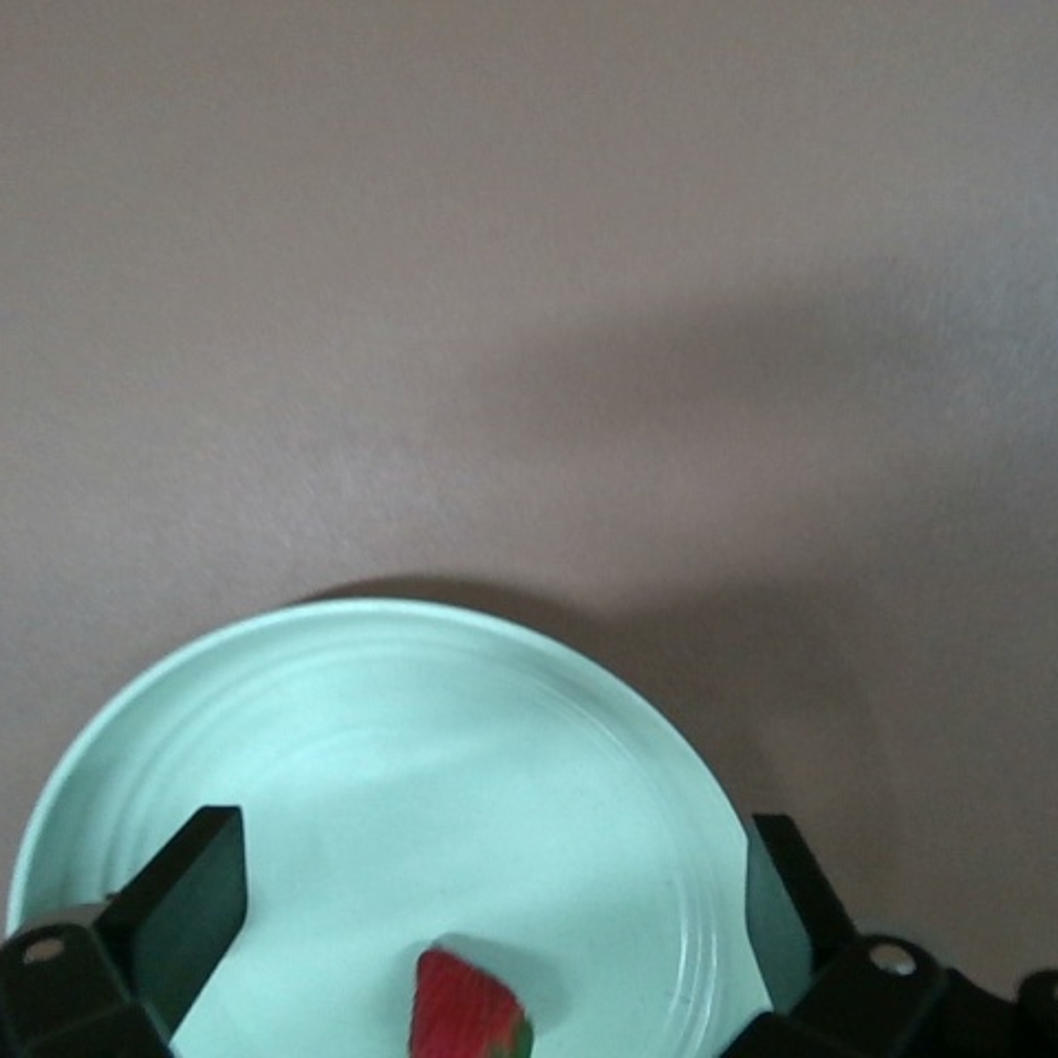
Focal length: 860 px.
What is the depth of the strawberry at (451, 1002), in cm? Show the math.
Actual size ~ 2.8 cm
Edges: (415, 1002), (519, 1002)
Size in the image = 519 - 415 = 104 px
Depth = focal length * actual size / size in the image = 860 * 2.8 / 104 = 23.2 cm
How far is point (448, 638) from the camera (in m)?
0.21
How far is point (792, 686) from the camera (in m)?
0.23
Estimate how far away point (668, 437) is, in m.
0.23
